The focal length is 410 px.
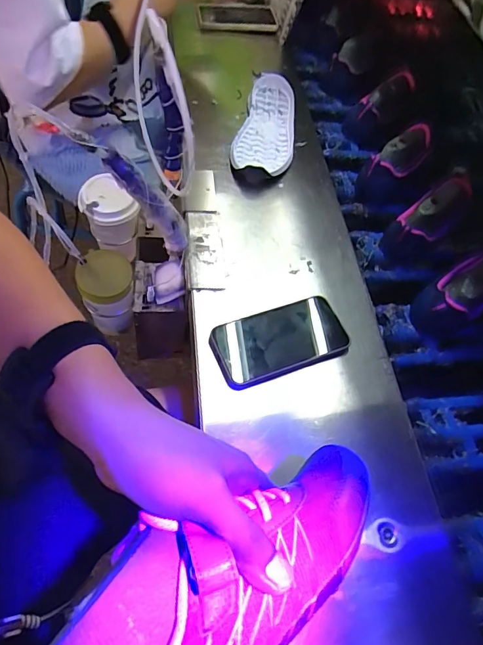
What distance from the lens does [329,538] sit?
244 mm

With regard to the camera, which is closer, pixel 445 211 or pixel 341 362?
pixel 341 362

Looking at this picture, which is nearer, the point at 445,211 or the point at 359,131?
the point at 445,211

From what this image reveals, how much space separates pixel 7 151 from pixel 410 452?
87.2cm

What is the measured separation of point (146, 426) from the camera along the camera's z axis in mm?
233

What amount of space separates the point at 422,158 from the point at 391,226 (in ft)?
0.458

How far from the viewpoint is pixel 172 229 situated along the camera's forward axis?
0.513 m

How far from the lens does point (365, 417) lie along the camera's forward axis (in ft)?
1.624

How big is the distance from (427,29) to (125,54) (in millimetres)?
993

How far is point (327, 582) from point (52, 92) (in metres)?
0.618

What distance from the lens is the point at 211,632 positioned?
7.65 inches

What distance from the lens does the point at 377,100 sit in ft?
2.431

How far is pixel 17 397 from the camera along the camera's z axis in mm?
248

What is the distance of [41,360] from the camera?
24.2 centimetres

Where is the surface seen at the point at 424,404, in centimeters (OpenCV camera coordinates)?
(23.5, 10.5, 54.3)

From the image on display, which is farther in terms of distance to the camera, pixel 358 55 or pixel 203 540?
pixel 358 55

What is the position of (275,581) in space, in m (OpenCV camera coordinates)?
(0.016, 0.129, 0.206)

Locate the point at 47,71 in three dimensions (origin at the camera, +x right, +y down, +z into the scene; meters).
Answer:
(-0.245, -0.316, 0.500)

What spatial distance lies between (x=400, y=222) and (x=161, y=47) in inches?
16.04

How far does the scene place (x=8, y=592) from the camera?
1.251 ft

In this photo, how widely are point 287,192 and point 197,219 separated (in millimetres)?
169

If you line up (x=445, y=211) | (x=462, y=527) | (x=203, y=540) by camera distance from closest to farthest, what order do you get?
(x=203, y=540) < (x=462, y=527) < (x=445, y=211)

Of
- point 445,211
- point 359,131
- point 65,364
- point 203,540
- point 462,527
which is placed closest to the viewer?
point 203,540
